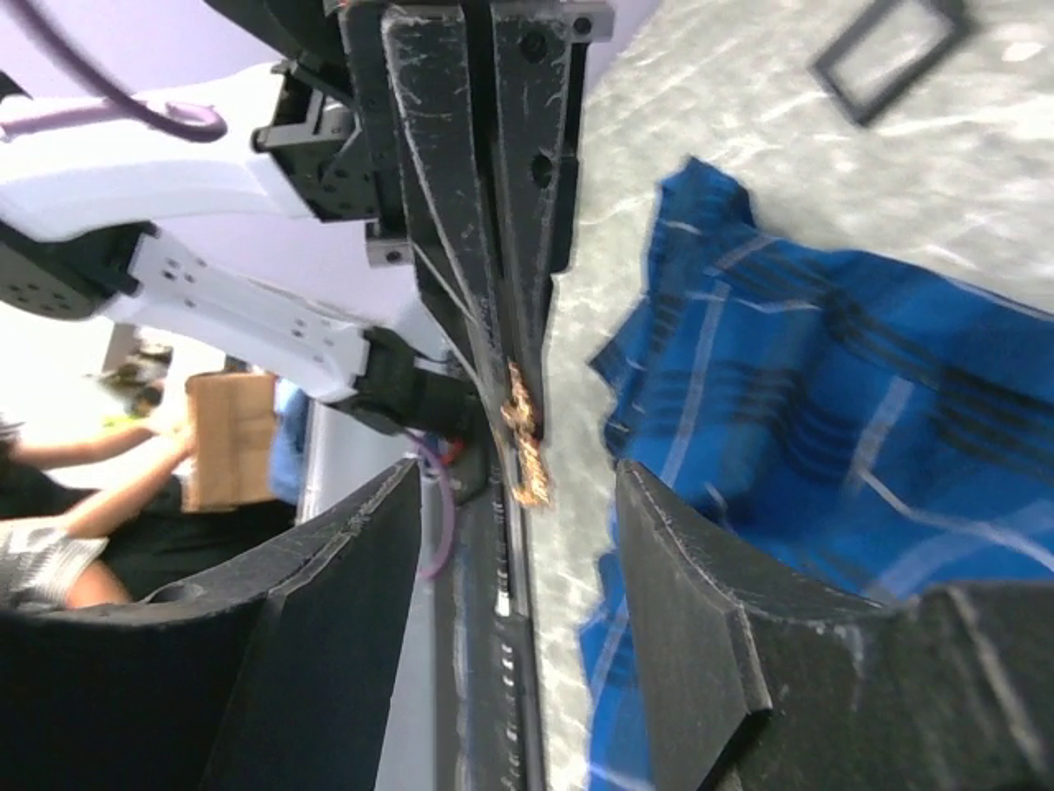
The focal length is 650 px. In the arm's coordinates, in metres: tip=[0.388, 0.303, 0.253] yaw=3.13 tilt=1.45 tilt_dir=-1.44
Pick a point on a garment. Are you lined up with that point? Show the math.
Garment: at (847, 407)
Going straight down, the gripper lands at: (830, 562)
Offset right in the image ~ -0.004 m
Offset up in the image ~ 0.078 m
Image right, in the arm's axes = (cos(yaw), sin(yaw)) = (cos(3.13), sin(3.13)) = (-1.000, 0.012)
Image up, in the arm's axes = (-sin(yaw), cos(yaw)) = (-0.012, -1.000)
Move = offset right * image right + offset up * image up = -0.004 * (-1.000, 0.012) + 0.078 * (-0.012, -1.000) = (0.003, -0.078) m
New position = tip + move = (0.388, 0.303) + (0.003, -0.078) = (0.391, 0.225) m
Length of the move = sqrt(0.003**2 + (-0.078)**2) = 0.078 m
Lined up (within 0.02 m)? 0.078 >= 0.02, so no
